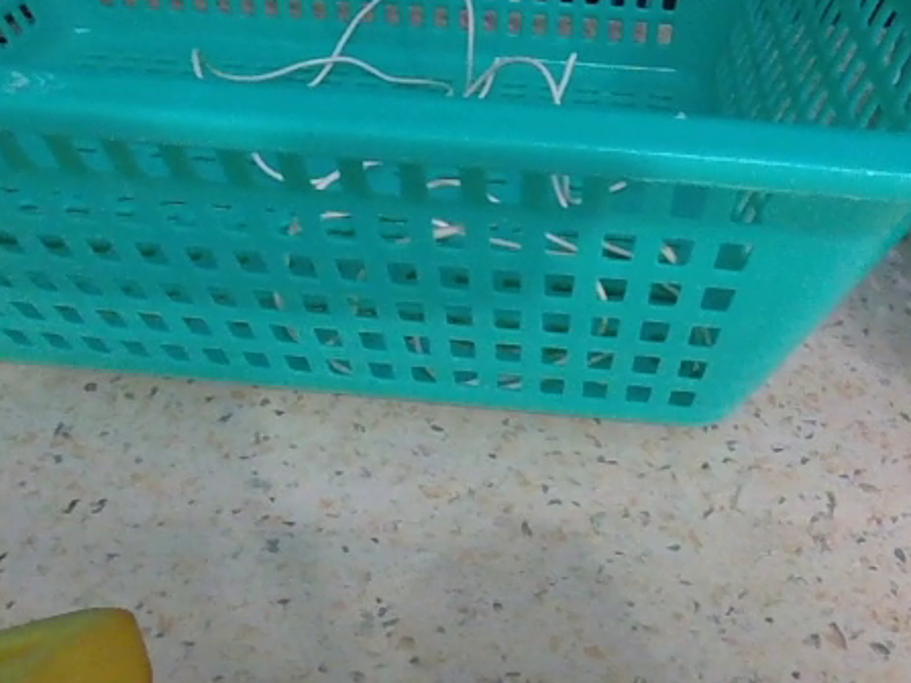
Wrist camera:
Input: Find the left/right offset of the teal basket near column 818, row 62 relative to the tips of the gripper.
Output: Right: 77 mm.
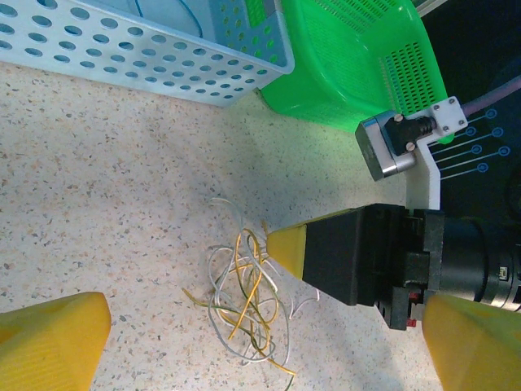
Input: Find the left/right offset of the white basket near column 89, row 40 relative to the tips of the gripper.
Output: Left: 106 mm.
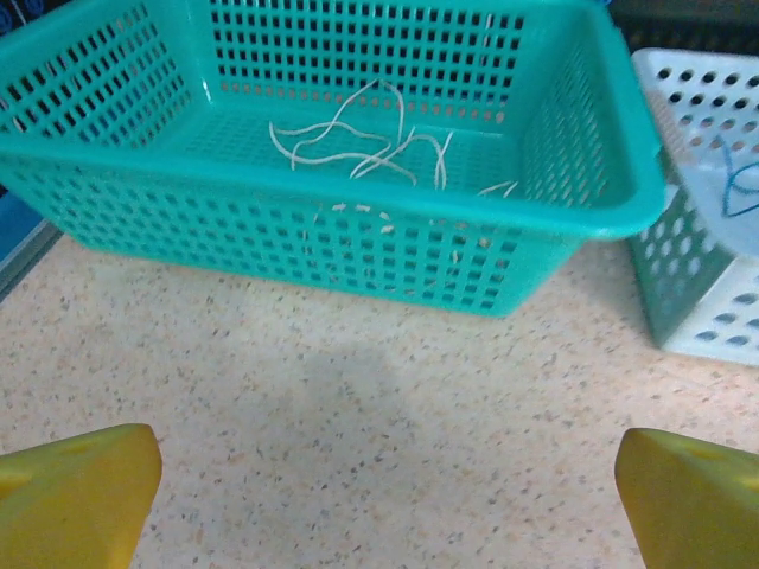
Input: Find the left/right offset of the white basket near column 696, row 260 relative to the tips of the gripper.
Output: Right: 147 mm.
